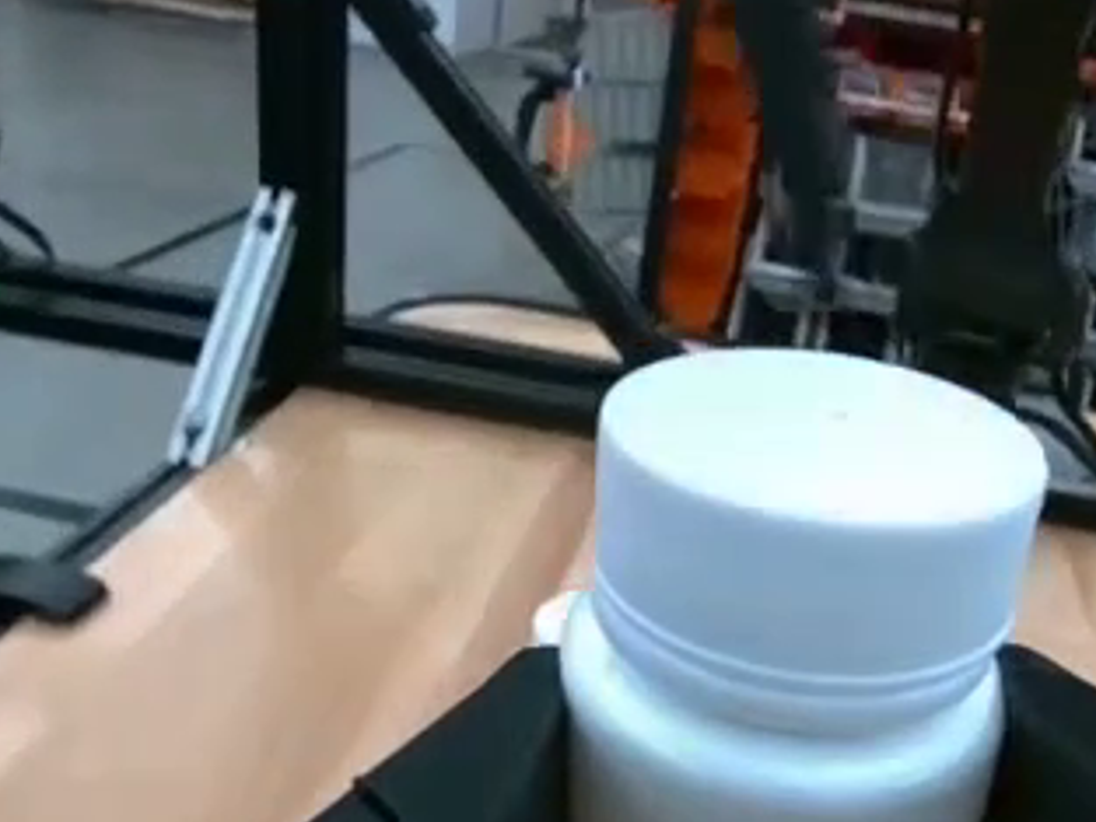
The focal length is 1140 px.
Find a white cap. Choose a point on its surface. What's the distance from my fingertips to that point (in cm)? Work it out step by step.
Where the fingertips would meet: pixel (767, 695), depth ≈ 10.9 cm
White cap: pixel (817, 487), depth ≈ 8.0 cm
Ahead = object depth − fingertip depth = 8.0 − 10.9 = -2.9 cm
Right of the fingertips ≈ 0.1 cm
Down from the fingertips ≈ -1.9 cm
Straight-line distance = √(ahead² + right² + down²) = √((-2.9)² + 0.1² + (-1.9)²) = 3.5 cm
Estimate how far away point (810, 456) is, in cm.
8.5
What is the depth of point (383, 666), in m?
0.419
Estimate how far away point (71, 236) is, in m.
3.144
